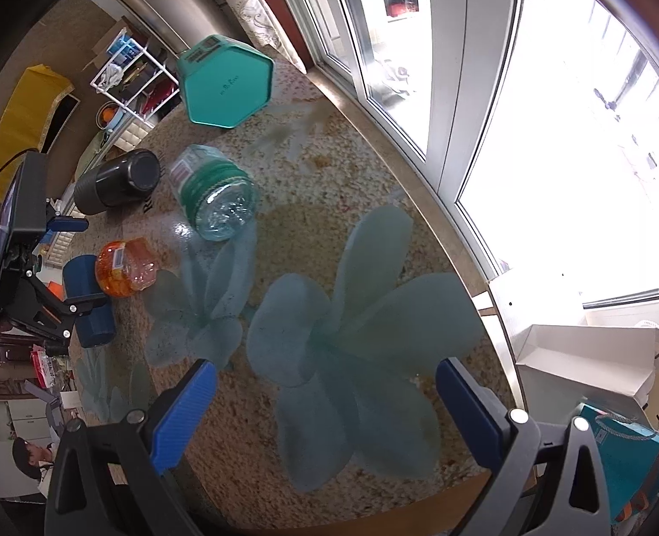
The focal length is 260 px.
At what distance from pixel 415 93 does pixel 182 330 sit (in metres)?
1.319

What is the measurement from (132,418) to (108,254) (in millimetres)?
240

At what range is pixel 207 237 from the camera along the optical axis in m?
0.205

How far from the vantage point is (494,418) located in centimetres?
6.1

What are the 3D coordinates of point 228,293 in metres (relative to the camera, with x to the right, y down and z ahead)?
(-0.093, 0.022, 0.227)

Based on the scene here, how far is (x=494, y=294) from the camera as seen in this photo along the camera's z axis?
14.96 inches

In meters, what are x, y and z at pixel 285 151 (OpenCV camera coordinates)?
(-0.043, -0.117, 0.241)

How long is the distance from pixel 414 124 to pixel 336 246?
1.118m

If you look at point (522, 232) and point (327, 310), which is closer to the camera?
point (327, 310)

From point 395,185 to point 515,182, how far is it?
0.520 m

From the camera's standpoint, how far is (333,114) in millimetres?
236

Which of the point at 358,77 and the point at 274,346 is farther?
the point at 358,77

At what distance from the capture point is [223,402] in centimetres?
20.9

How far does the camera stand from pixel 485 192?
0.658 meters

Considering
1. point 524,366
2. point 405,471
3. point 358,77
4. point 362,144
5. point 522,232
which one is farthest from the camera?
point 358,77

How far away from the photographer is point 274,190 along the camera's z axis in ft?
0.769

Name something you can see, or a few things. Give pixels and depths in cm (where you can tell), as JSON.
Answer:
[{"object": "floral table", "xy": [368, 174], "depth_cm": 21.4}, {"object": "jar", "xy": [127, 268], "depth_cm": 21.1}, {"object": "cup", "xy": [96, 327]}]

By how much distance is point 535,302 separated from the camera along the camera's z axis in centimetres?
35.6
